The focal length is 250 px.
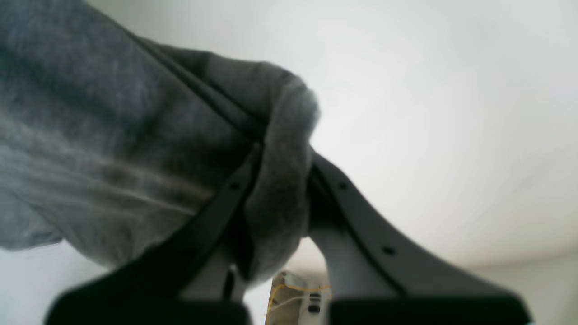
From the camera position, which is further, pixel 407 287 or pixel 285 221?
pixel 285 221

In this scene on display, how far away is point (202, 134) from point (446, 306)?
0.111m

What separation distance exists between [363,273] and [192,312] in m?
0.041

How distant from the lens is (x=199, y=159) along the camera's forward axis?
119 mm

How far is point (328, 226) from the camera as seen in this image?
0.083 meters

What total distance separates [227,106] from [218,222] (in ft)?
0.220

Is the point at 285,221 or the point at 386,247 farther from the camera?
the point at 285,221

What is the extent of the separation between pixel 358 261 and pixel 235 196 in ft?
0.137

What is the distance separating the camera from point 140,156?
0.395 feet

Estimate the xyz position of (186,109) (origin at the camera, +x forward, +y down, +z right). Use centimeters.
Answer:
(11.9, -2.6, -4.9)

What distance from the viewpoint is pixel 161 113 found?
4.68 inches

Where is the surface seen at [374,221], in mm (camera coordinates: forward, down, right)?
(68, 16, 23)

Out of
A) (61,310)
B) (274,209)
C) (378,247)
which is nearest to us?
(61,310)

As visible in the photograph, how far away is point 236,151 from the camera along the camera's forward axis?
0.390ft

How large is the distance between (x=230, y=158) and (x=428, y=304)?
3.90 inches

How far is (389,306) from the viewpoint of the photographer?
37 mm

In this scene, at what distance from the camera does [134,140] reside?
0.120m

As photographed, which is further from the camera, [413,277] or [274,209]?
[274,209]

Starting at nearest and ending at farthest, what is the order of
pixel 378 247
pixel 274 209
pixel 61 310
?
pixel 61 310, pixel 378 247, pixel 274 209

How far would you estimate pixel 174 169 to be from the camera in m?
0.119

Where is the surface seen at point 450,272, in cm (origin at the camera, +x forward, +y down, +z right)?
(5.3, 2.4, 3.5)

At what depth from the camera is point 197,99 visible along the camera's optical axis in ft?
0.389
